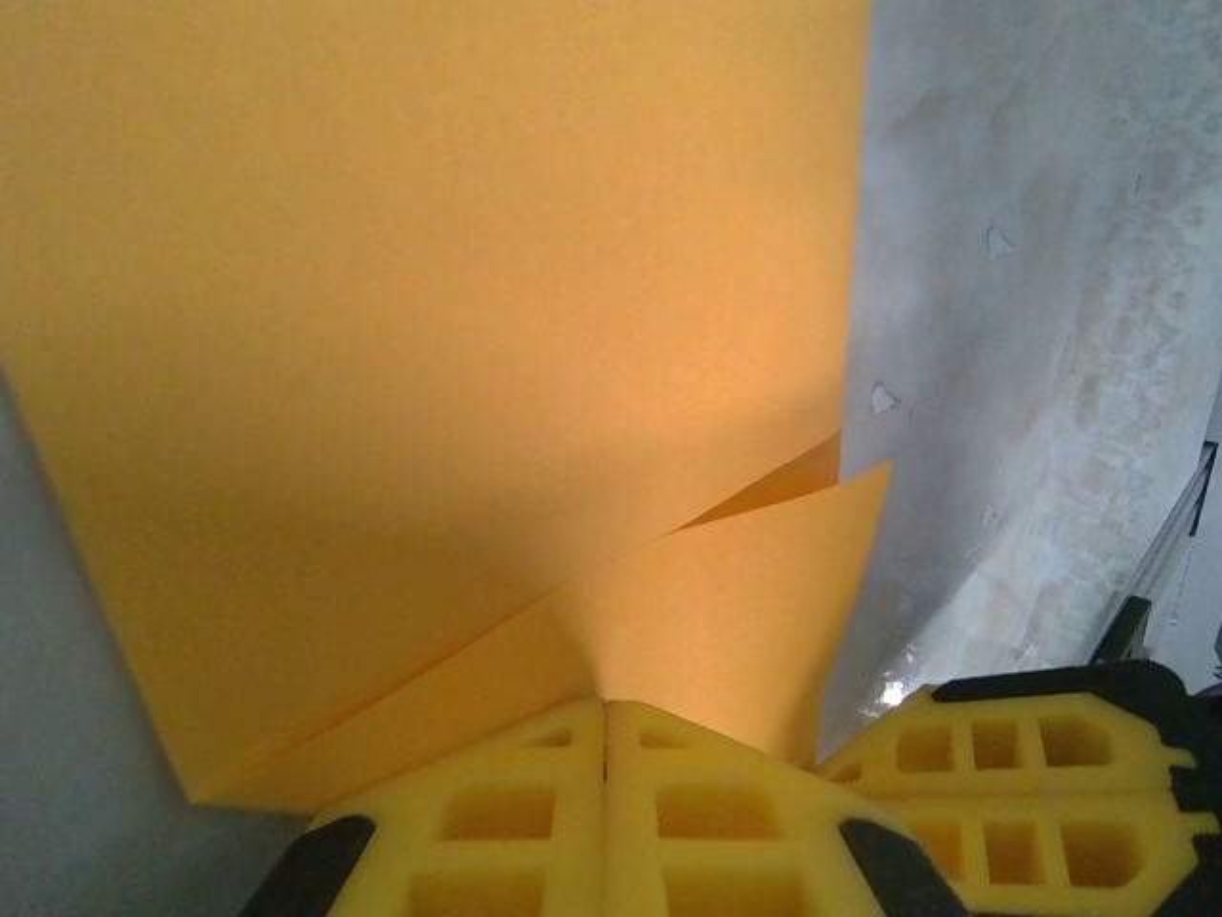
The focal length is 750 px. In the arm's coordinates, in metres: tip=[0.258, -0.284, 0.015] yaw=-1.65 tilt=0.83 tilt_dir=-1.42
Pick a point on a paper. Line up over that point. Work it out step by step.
Paper: pixel (440, 325)
Going straight down, the gripper lands at: (598, 735)
Error right in the picture ≈ -0.021 m
Error up in the picture ≈ 0.052 m
Picture right, in the arm's axes = (cos(yaw), sin(yaw)) = (cos(-1.65), sin(-1.65)) = (-0.079, -0.997)
Picture up, in the arm's axes = (-sin(yaw), cos(yaw)) = (0.997, -0.079)
Move = error right × picture right + error up × picture up = -0.021 × (-0.079, -0.997) + 0.052 × (0.997, -0.079) = (0.054, 0.017) m
Goal = tip + move = (0.258, -0.284) + (0.054, 0.017) = (0.312, -0.267) m
Distance to move = √(0.054² + 0.017²) = 0.057 m
Lined up before the move (within 0.02 m)? 0.057 ≥ 0.02, so no
